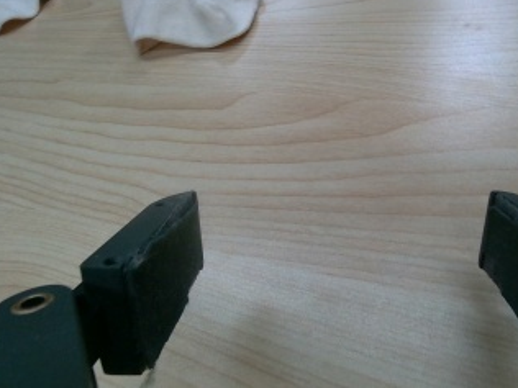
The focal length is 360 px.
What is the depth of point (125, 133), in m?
0.178
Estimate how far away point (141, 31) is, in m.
0.208
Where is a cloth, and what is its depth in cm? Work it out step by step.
Location: (186, 20)
Endpoints: (125, 22), (251, 22)
Size in pixels = 251 - 125 = 126 px
Actual size ~ 7.7 cm
Distance from the camera = focal length * actual size / size in pixels = 360 * 7.7 / 126 = 22.0 cm
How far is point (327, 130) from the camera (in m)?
0.156
